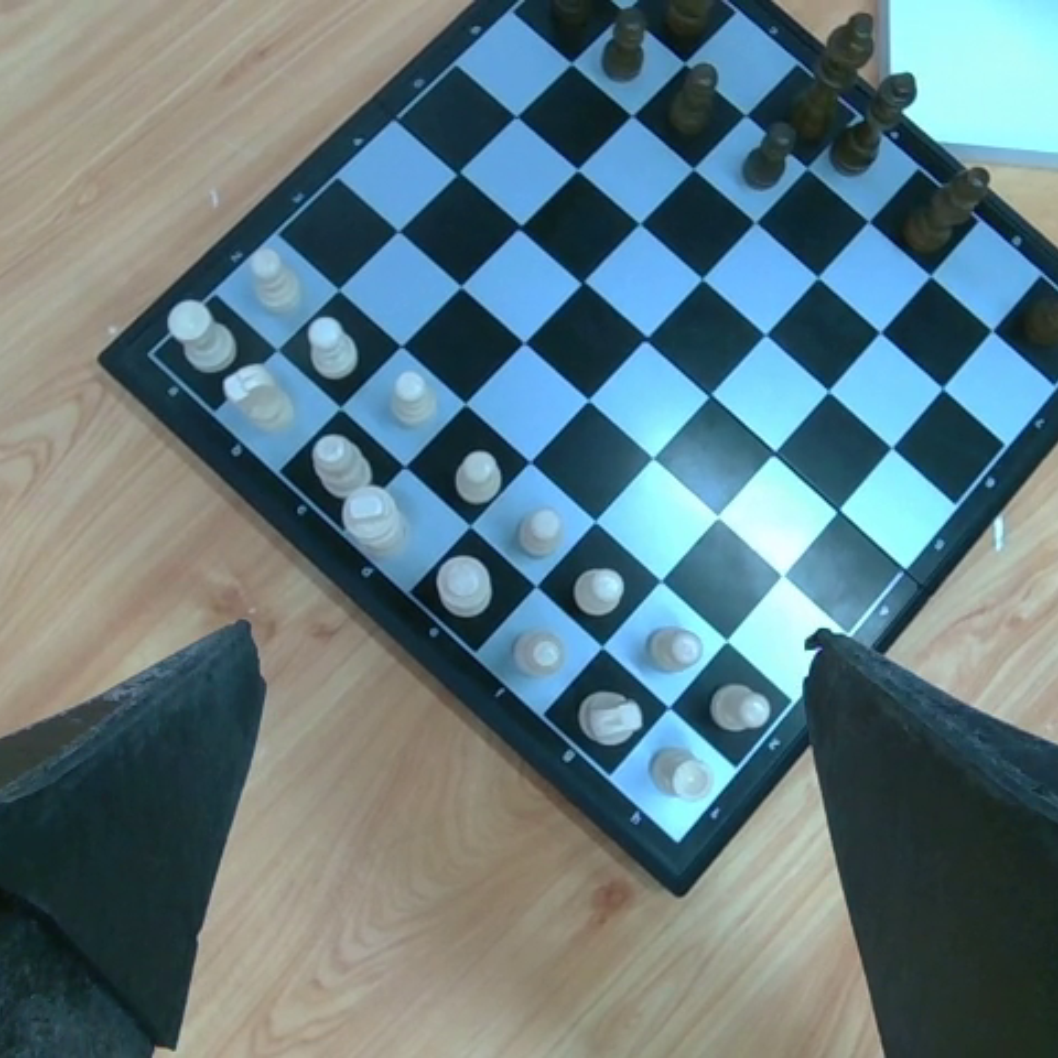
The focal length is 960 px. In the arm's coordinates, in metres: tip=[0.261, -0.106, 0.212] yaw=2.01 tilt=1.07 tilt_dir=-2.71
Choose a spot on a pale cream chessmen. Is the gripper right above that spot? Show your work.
Pale cream chessmen: pixel (605, 715)
Going straight down, the gripper lands at: (520, 681)
Error right in the image ≈ 0.026 m
Error up in the image ≈ -0.011 m
Image right, in the arm's axes = (cos(yaw), sin(yaw)) = (cos(2.01), sin(2.01)) = (-0.425, 0.905)
Image up, in the arm's axes = (-sin(yaw), cos(yaw)) = (-0.905, -0.425)
Move = error right · image right + error up · image up = 0.026 · (-0.425, 0.905) + (-0.011) · (-0.905, -0.425) = (-0.001, 0.028) m
Target = tip + move = (0.261, -0.106) + (-0.001, 0.028) = (0.260, -0.078) m
Distance to move = √((-0.001)² + 0.028²) = 0.028 m
Lined up (within 0.02 m)? 0.028 ≥ 0.02, so no
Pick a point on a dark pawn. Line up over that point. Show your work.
Dark pawn: pixel (858, 144)
Going straight down, the gripper lands at: (520, 681)
Error right in the image ≈ 0.122 m
Error up in the image ≈ 0.199 m
Image right, in the arm's axes = (cos(yaw), sin(yaw)) = (cos(2.01), sin(2.01)) = (-0.425, 0.905)
Image up, in the arm's axes = (-sin(yaw), cos(yaw)) = (-0.905, -0.425)
Move = error right · image right + error up · image up = 0.122 · (-0.425, 0.905) + 0.199 · (-0.905, -0.425) = (-0.232, 0.026) m
Target = tip + move = (0.261, -0.106) + (-0.232, 0.026) = (0.029, -0.080) m
Distance to move = √((-0.232)² + 0.026²) = 0.233 m
Already lined up (within 0.02 m)? 0.233 ≥ 0.02, so no
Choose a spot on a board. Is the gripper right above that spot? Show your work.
Board: pixel (748, 384)
Going straight down, the gripper lands at: (520, 681)
Error right in the image ≈ 0.082 m
Error up in the image ≈ 0.111 m
Image right, in the arm's axes = (cos(yaw), sin(yaw)) = (cos(2.01), sin(2.01)) = (-0.425, 0.905)
Image up, in the arm's axes = (-sin(yaw), cos(yaw)) = (-0.905, -0.425)
Move = error right · image right + error up · image up = 0.082 · (-0.425, 0.905) + 0.111 · (-0.905, -0.425) = (-0.135, 0.027) m
Target = tip + move = (0.261, -0.106) + (-0.135, 0.027) = (0.126, -0.079) m
Distance to move = √((-0.135)² + 0.027²) = 0.138 m
Lined up (within 0.02 m)? 0.138 ≥ 0.02, so no
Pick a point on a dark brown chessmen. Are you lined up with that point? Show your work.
Dark brown chessmen: pixel (962, 192)
Going straight down, the gripper lands at: (520, 681)
Error right in the image ≈ 0.151 m
Error up in the image ≈ 0.170 m
Image right, in the arm's axes = (cos(yaw), sin(yaw)) = (cos(2.01), sin(2.01)) = (-0.425, 0.905)
Image up, in the arm's axes = (-sin(yaw), cos(yaw)) = (-0.905, -0.425)
Move = error right · image right + error up · image up = 0.151 · (-0.425, 0.905) + 0.170 · (-0.905, -0.425) = (-0.218, 0.064) m
Target = tip + move = (0.261, -0.106) + (-0.218, 0.064) = (0.043, -0.042) m
Distance to move = √((-0.218)² + 0.064²) = 0.227 m
Lined up (within 0.02 m)? 0.227 ≥ 0.02, so no
